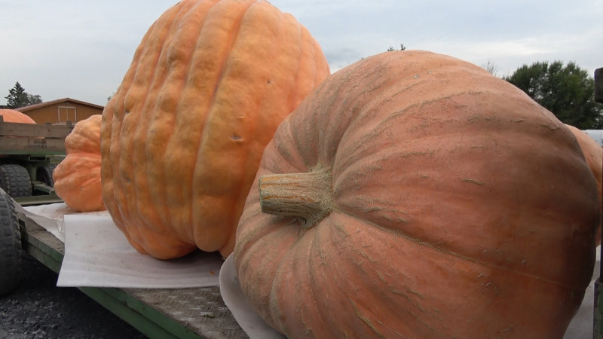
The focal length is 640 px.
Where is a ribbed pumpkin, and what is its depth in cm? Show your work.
Pixel: (81, 168)
Edge pixels: (78, 210), (85, 119)
Size in pixels = sqrt((85 - 78)^2 + (210 - 119)^2) = 91 px
Real size ≈ 70.0 cm
Distance from the camera = focal length * real size / size in pixels = 640 * 70.0 / 91 = 492.3 cm
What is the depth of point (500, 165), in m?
2.092
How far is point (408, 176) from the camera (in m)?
2.171
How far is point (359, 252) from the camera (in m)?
2.192
